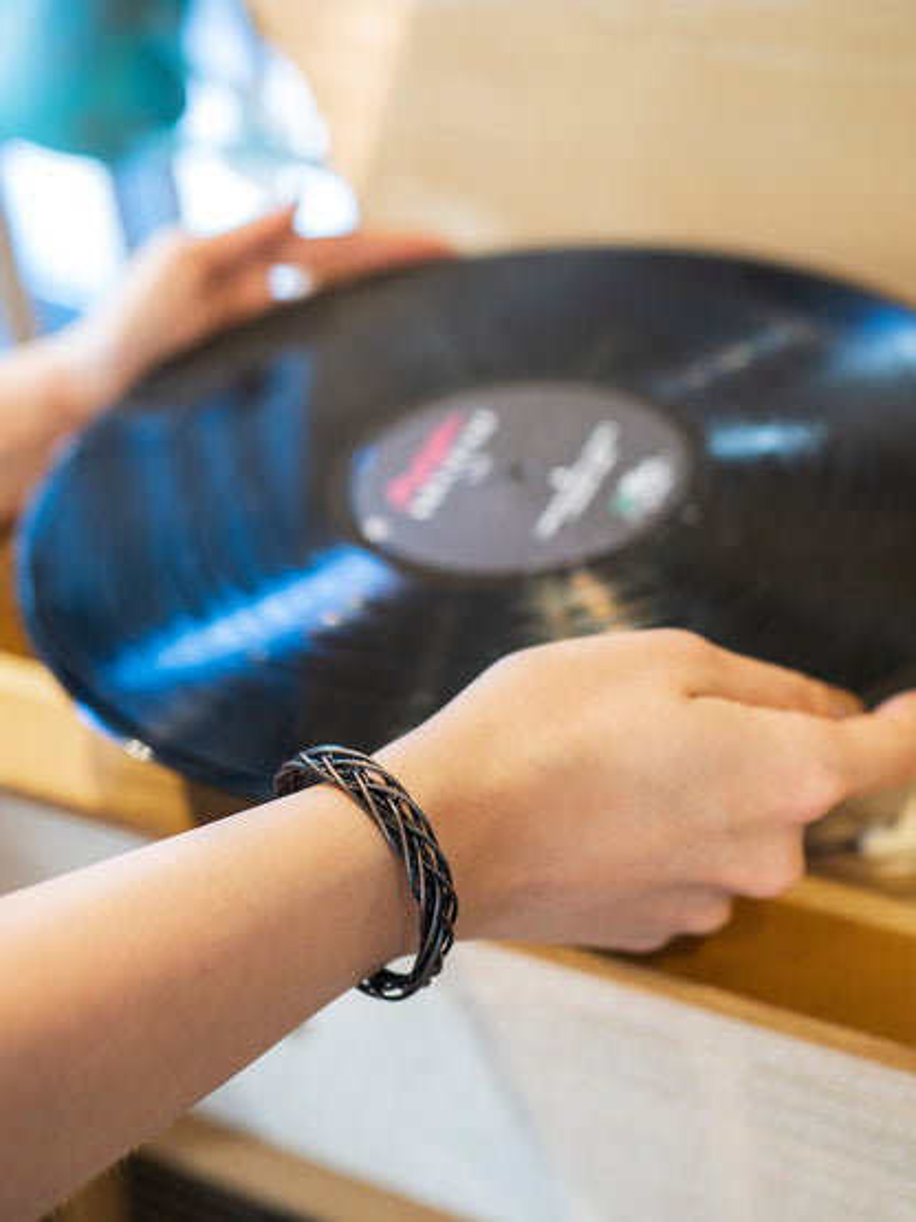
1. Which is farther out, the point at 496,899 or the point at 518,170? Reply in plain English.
Checking the point at 496,899 against the point at 518,170, the farther from the camera turns out to be the point at 518,170.
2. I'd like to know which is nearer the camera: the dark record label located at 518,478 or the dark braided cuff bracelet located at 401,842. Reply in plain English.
Of the dark record label located at 518,478 and the dark braided cuff bracelet located at 401,842, nearest the camera position is the dark braided cuff bracelet.
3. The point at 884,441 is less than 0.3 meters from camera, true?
No
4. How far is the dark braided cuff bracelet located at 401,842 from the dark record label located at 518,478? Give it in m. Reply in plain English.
The dark record label located at 518,478 lies at a distance from the dark braided cuff bracelet located at 401,842 of about 0.190 meters.
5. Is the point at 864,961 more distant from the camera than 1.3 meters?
No
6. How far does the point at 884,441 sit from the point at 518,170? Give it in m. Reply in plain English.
A straight line from the point at 518,170 to the point at 884,441 would be 0.251 meters long.
